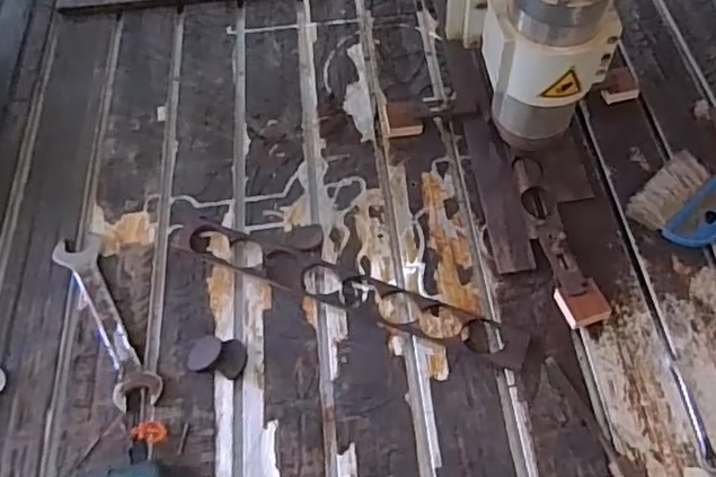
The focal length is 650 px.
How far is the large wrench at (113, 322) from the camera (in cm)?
77.0
